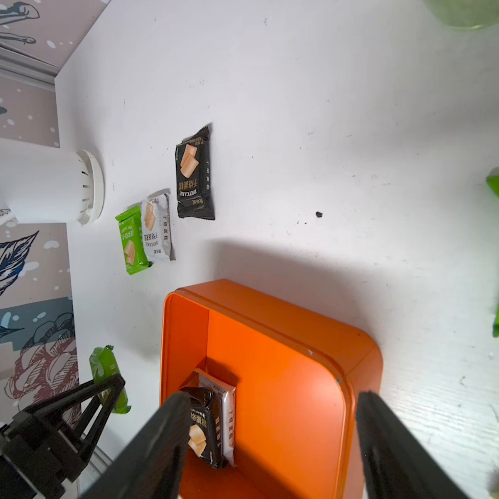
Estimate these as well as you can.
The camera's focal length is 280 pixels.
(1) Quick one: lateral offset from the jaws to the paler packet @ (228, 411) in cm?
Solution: 4.2 cm to the left.
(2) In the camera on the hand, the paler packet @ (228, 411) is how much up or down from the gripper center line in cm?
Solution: 17.1 cm down.
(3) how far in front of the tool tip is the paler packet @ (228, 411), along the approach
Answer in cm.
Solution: 11.7 cm.
